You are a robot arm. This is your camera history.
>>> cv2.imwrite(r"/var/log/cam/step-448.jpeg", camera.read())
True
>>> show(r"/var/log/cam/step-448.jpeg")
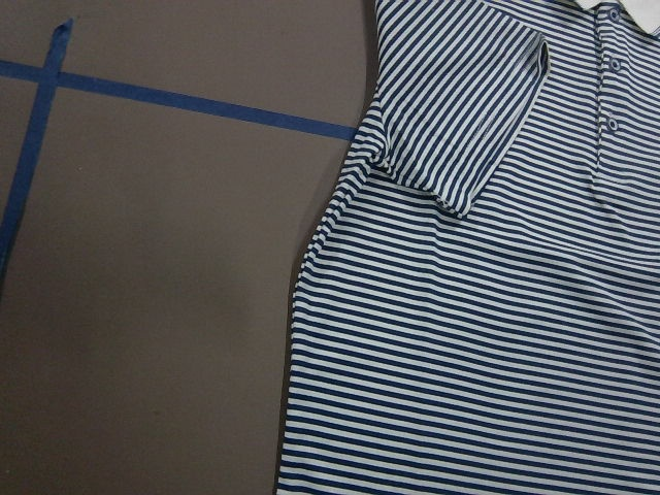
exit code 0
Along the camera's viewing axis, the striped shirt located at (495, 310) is 12.6 inches out.
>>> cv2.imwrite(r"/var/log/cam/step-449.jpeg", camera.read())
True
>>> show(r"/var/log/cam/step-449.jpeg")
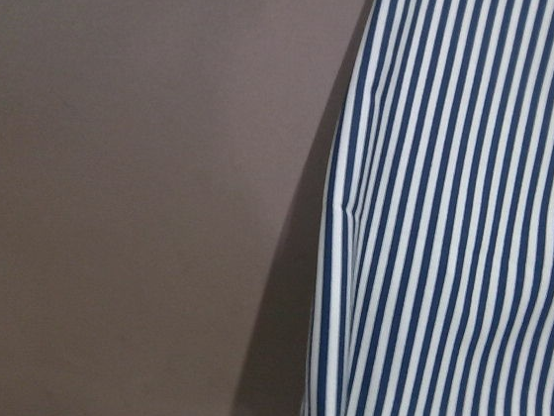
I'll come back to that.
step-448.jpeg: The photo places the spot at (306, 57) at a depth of 13.0 inches.
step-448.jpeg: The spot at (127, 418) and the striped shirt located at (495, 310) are 9.2 inches apart.
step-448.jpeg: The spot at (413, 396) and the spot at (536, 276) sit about 4.7 inches from each other.
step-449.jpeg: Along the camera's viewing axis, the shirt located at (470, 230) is 7.4 inches out.
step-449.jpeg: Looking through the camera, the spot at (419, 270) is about 7.2 inches away.
